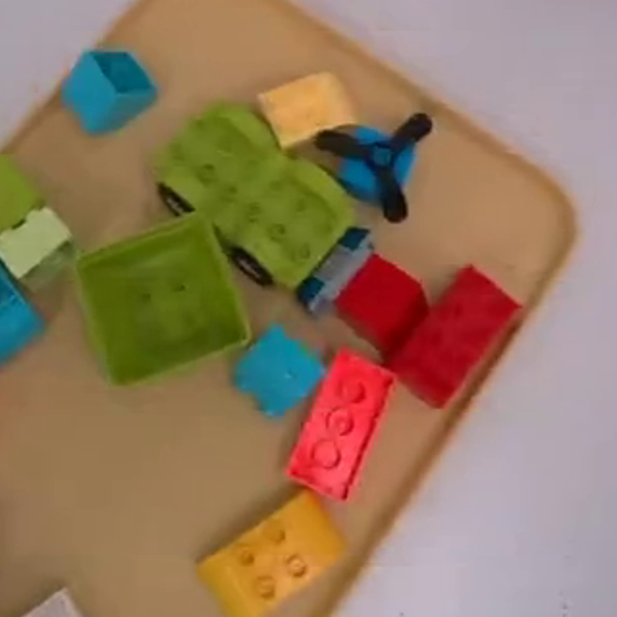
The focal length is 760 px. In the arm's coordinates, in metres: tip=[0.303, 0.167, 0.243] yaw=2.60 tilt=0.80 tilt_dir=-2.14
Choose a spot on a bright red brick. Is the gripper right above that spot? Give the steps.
Bright red brick: pixel (342, 425)
Spot straight below the gripper: (259, 494)
Gap right in the image ≈ 0.038 m
Gap up in the image ≈ 0.030 m
Image right, in the arm's axes = (cos(yaw), sin(yaw)) = (cos(2.60), sin(2.60)) = (-0.857, 0.516)
Image up, in the arm's axes = (-sin(yaw), cos(yaw)) = (-0.516, -0.857)
Move = gap right * image right + gap up * image up = 0.038 * (-0.857, 0.516) + 0.030 * (-0.516, -0.857) = (-0.048, -0.006) m
Goal = tip + move = (0.303, 0.167) + (-0.048, -0.006) = (0.255, 0.161) m
Length of the move = sqrt((-0.048)^2 + (-0.006)^2) = 0.048 m
Lined up (within 0.02 m)? 0.048 >= 0.02, so no
